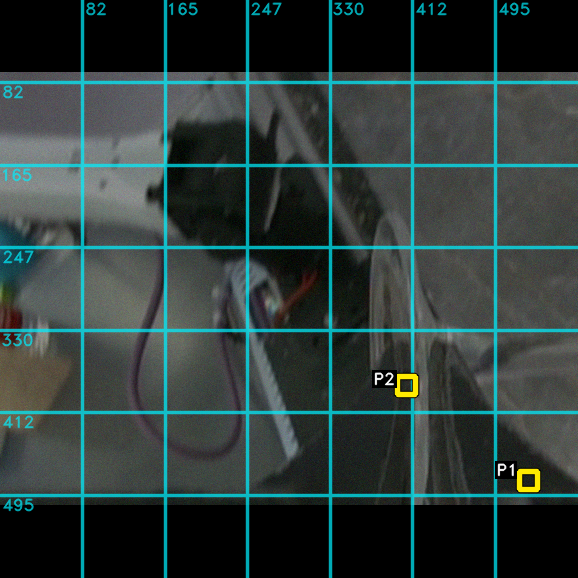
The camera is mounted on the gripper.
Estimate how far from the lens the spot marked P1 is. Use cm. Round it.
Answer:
8 centimeters
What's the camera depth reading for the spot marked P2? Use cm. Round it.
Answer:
11 centimeters
